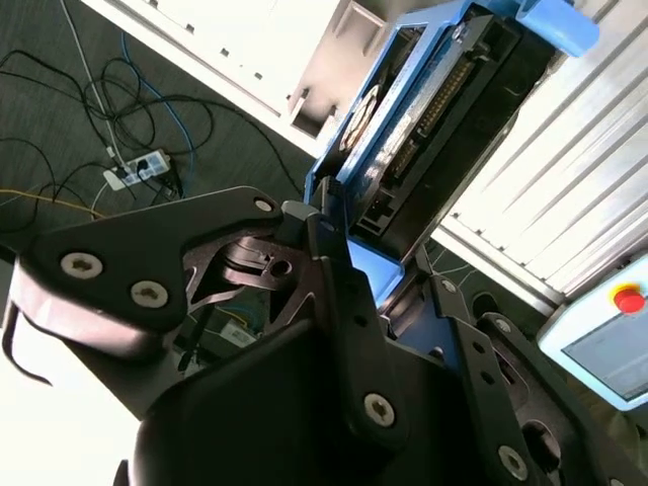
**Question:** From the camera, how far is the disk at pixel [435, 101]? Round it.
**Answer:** 5 in

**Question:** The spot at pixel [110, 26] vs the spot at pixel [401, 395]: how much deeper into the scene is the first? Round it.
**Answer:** 40 in

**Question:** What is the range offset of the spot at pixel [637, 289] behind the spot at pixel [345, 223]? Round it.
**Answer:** 14 in

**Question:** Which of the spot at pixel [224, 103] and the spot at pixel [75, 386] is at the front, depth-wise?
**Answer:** the spot at pixel [75, 386]

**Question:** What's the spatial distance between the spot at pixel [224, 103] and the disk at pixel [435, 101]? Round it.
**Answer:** 47 in

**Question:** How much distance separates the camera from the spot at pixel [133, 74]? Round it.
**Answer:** 46 in

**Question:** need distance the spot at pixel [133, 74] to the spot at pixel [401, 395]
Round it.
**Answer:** 52 in

